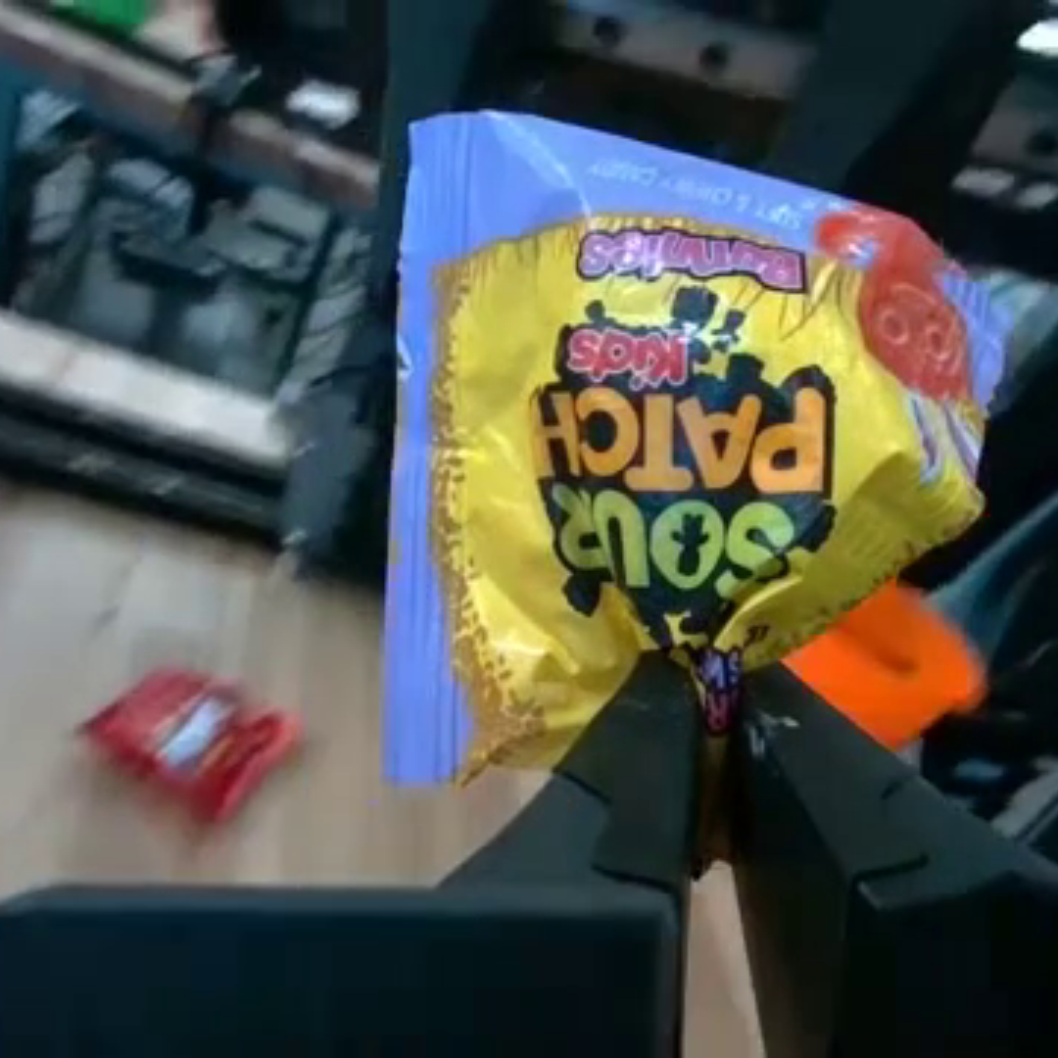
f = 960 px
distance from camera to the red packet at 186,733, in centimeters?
41.1 centimeters.
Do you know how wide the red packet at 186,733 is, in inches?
2.7 inches.
